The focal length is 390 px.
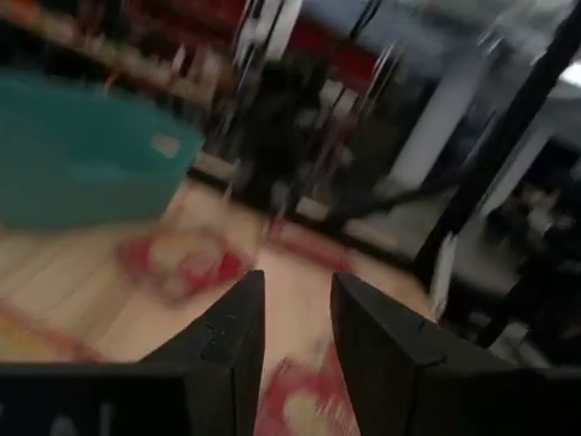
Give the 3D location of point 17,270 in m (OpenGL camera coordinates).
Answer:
(-0.248, -0.048, -0.338)

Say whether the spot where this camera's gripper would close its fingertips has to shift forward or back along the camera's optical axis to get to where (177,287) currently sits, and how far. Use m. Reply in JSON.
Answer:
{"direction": "forward", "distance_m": 0.314}

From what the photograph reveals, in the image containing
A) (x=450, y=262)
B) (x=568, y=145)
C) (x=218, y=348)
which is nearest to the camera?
(x=218, y=348)

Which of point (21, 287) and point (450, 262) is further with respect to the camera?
point (450, 262)

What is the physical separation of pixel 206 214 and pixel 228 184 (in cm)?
13.9

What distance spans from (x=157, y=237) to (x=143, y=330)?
173 mm

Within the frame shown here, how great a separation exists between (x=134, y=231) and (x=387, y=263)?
512mm

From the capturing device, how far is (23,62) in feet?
8.015

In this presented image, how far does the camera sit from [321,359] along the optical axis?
428 mm

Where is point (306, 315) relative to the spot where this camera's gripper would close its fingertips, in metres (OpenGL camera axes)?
(0.016, -0.102, -0.384)

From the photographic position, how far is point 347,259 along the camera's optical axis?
72.6 centimetres

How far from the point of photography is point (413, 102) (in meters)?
3.948

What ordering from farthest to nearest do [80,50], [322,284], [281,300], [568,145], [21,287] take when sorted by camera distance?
[568,145], [80,50], [322,284], [281,300], [21,287]

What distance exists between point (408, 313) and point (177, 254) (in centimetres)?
43.6

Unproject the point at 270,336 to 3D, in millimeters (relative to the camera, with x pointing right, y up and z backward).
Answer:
(-22, -128, -425)

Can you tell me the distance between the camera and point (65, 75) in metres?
2.656

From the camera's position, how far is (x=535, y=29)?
377.0cm

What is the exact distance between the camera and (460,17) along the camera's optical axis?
12.237 feet

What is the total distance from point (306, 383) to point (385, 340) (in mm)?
338

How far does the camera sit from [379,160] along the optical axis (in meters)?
3.028

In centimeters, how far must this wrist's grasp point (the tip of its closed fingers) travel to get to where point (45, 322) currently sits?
28.6

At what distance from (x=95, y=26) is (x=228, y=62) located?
0.971 m

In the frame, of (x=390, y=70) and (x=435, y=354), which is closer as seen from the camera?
(x=435, y=354)

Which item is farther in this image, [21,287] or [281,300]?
[281,300]

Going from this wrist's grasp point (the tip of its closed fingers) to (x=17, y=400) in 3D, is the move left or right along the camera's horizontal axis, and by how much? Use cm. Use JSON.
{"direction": "left", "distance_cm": 2.7}

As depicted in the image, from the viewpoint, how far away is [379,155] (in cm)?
301.7

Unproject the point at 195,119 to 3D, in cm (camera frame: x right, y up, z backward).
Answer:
(-73.0, 75.4, -296.5)
